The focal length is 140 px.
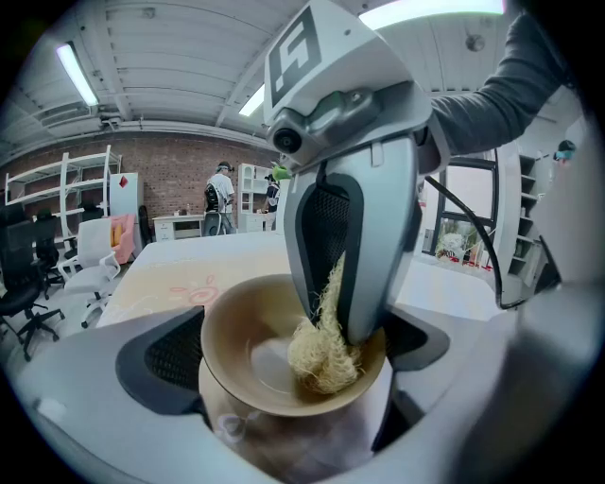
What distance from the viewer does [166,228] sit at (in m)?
1.969

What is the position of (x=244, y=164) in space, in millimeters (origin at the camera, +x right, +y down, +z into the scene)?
(-1291, -1799, 3037)

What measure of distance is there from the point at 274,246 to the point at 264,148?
13.355 feet

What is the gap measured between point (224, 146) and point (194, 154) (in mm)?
743

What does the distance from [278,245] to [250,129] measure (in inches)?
154.05

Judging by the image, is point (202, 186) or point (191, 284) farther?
point (202, 186)

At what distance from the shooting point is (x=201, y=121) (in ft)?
7.334

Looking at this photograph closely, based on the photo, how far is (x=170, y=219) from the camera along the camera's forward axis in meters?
1.999

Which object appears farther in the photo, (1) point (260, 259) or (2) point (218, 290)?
(1) point (260, 259)

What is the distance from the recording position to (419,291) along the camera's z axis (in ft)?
0.647

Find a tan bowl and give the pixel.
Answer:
(248, 333)

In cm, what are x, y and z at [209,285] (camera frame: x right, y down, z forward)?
(-13.9, 7.0, 19.5)

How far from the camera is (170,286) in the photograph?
0.557ft

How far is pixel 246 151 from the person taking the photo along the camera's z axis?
320.3 centimetres

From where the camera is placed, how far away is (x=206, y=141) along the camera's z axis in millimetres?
2508

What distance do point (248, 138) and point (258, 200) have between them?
1549 millimetres

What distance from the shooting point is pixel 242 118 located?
2430 mm

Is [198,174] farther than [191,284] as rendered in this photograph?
Yes
